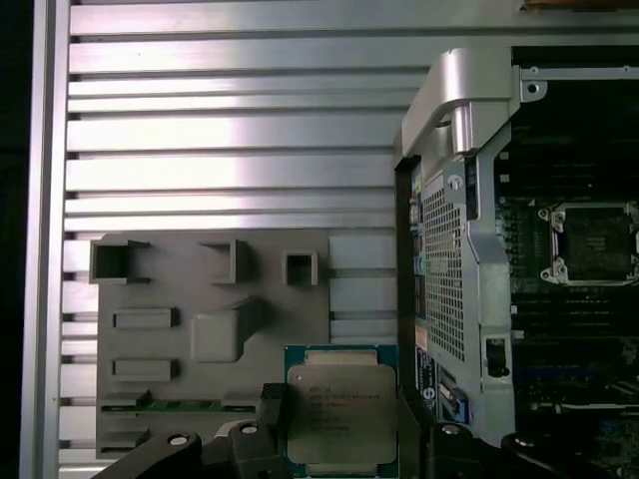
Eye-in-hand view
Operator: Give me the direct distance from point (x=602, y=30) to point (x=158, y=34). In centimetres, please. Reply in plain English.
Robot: As the crow flies, point (x=602, y=30) to point (x=158, y=34) is 44.3 centimetres.
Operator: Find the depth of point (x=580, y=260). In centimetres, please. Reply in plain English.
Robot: The distance from the camera to point (x=580, y=260) is 35.2 centimetres.
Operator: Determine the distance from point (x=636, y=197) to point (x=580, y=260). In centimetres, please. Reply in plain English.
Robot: The 3D distance between point (x=636, y=197) and point (x=580, y=260) comes to 7.9 centimetres.
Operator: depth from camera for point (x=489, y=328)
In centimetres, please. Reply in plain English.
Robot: The z-distance from the camera to point (x=489, y=328) is 20.5 centimetres.
